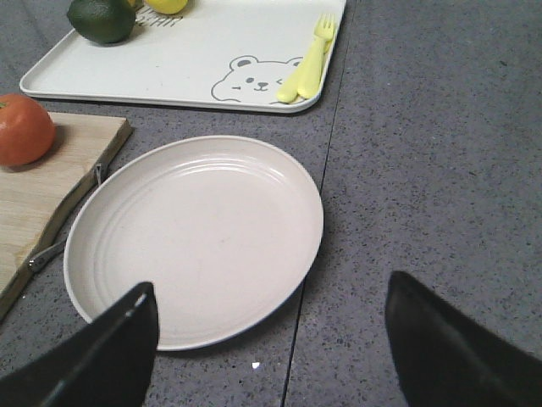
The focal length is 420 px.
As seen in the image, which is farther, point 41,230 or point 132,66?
point 132,66

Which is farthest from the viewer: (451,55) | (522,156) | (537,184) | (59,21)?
(59,21)

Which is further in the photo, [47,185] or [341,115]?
[341,115]

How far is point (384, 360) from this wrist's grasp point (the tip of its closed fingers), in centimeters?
17.5

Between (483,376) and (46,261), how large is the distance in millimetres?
350

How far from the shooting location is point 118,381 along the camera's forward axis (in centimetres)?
8.6

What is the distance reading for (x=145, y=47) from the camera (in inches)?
22.14

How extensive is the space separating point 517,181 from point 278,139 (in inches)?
8.25

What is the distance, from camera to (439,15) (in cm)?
53.2

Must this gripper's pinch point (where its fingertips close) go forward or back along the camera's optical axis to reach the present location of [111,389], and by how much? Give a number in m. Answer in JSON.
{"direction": "back", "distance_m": 0.033}

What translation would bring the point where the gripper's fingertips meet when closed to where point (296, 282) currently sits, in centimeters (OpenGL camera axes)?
(1.6, -2.7, -15.8)

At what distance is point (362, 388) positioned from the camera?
0.25 meters

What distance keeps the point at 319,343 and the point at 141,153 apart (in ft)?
0.86

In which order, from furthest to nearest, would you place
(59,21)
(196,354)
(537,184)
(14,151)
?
(59,21)
(14,151)
(537,184)
(196,354)

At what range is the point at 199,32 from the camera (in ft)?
1.87

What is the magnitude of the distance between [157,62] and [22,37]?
0.856ft

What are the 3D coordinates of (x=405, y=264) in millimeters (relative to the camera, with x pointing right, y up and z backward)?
(99, -51, -303)

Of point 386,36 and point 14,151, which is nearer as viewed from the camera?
point 14,151

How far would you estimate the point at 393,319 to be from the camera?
109 mm

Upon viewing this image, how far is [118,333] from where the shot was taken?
0.09 meters

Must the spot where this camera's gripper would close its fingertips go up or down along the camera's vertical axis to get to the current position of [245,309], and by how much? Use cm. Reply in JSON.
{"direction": "down", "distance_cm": 4.8}

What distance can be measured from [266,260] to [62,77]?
39.4 cm

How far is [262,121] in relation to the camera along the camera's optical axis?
435 millimetres

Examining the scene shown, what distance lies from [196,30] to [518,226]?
0.46 m

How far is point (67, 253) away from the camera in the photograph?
1.032 ft

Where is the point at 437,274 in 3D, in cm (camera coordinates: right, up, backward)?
(11.9, -5.7, -29.5)

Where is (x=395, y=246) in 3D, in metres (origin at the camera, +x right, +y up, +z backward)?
(0.096, -0.039, -0.314)
